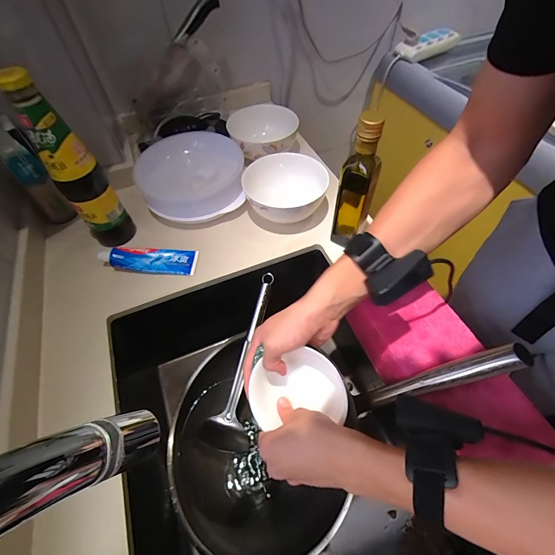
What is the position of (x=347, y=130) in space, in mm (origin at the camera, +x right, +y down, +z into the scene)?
(242, -508, 1051)

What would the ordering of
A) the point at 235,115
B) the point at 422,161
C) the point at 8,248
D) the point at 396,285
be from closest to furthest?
the point at 396,285
the point at 422,161
the point at 8,248
the point at 235,115

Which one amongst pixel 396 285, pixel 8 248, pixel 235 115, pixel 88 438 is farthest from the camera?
pixel 235 115

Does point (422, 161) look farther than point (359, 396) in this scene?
No

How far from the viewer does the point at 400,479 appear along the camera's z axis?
24.2 cm

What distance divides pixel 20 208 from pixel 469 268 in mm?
853

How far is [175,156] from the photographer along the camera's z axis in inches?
24.59

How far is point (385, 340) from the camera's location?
435 mm

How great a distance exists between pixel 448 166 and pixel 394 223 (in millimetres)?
80

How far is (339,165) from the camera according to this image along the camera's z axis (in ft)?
3.727

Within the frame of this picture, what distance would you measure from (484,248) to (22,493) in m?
0.657

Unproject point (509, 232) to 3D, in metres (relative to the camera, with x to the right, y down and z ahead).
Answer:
(0.382, -0.074, 0.499)

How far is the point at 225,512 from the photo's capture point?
1.580 feet

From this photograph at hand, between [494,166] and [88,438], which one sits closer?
[88,438]

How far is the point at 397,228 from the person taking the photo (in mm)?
342

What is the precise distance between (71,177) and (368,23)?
32.49 inches

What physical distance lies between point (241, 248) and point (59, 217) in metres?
0.377

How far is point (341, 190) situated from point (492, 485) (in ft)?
1.235

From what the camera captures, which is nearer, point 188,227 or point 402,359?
point 402,359

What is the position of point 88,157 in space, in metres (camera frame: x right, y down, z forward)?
(-0.283, -0.180, 0.455)

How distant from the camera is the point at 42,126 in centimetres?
39.6

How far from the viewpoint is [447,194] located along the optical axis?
32.8 centimetres

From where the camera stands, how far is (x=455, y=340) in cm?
43.1
